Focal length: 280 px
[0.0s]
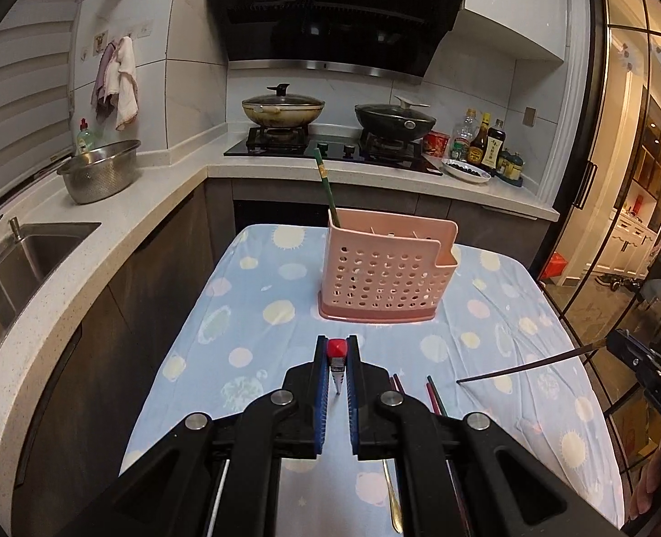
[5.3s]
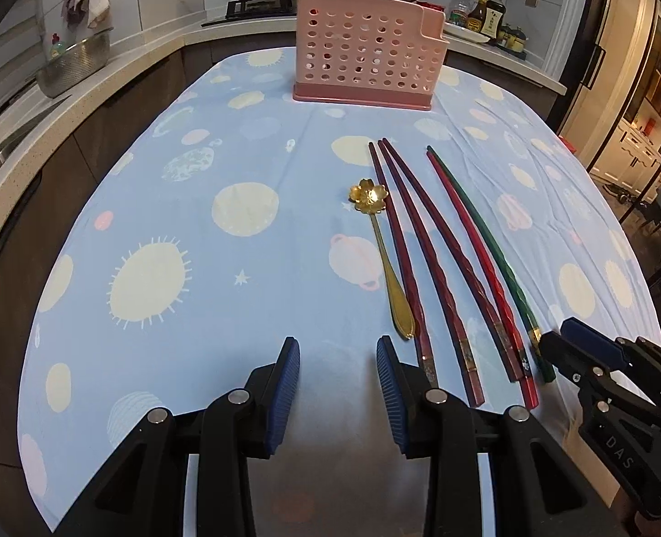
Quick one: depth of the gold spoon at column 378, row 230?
188 millimetres
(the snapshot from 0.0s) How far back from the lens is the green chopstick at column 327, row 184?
340 millimetres
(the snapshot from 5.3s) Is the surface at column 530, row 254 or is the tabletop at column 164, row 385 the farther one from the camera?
the surface at column 530, row 254
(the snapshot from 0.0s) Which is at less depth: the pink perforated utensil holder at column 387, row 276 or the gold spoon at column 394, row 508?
the gold spoon
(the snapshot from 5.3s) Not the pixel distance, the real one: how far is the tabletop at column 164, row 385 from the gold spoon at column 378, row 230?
164 millimetres
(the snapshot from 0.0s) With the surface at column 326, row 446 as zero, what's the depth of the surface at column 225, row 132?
936 millimetres
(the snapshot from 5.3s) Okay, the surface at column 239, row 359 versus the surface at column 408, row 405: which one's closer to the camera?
the surface at column 408, row 405
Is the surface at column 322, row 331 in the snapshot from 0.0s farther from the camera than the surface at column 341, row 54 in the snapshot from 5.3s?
yes
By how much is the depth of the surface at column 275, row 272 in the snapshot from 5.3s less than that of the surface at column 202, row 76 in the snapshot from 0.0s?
648 millimetres
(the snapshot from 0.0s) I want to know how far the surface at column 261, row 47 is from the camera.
902 millimetres
